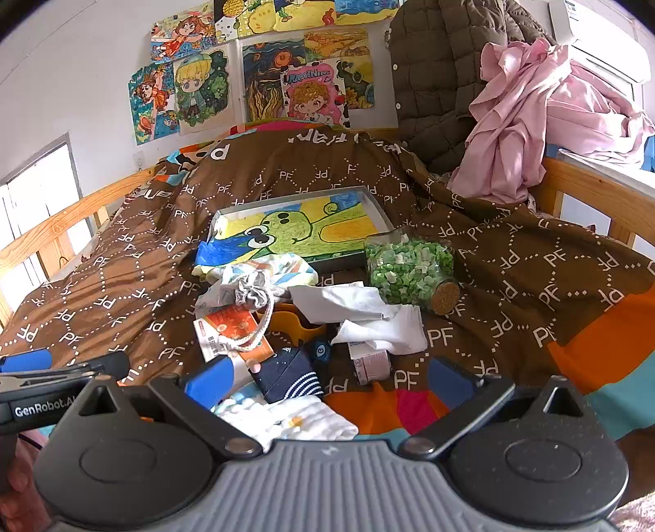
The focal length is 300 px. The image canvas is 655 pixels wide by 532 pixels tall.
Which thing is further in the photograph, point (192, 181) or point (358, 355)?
point (192, 181)

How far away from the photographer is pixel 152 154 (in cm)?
111.8

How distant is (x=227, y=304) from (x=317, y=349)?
13.9 centimetres

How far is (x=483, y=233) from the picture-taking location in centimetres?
44.0

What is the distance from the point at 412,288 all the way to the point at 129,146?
142.1cm

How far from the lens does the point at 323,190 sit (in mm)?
698

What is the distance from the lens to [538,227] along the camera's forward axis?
0.336m

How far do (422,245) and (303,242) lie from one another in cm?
24.4

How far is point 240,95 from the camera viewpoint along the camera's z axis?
1.020 m

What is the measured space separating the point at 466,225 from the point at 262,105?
0.979 meters

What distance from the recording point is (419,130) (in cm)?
77.2

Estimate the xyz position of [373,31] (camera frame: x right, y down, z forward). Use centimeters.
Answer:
(16.9, -100.9, 88.6)

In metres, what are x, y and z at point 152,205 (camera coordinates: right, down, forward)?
(-0.524, -0.235, 0.759)

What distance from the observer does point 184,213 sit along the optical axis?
636mm

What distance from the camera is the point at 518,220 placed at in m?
0.379

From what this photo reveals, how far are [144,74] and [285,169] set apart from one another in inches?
38.84

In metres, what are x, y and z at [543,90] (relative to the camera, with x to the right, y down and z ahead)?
(0.415, -0.382, 0.392)

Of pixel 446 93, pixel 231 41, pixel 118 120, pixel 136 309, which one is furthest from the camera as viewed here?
pixel 118 120

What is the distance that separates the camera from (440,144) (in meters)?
0.723

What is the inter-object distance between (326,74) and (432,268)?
3.342ft

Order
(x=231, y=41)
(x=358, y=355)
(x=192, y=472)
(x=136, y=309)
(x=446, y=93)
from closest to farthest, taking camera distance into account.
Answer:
(x=192, y=472)
(x=358, y=355)
(x=136, y=309)
(x=446, y=93)
(x=231, y=41)

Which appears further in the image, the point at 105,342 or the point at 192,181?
the point at 192,181

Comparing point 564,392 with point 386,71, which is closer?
point 564,392
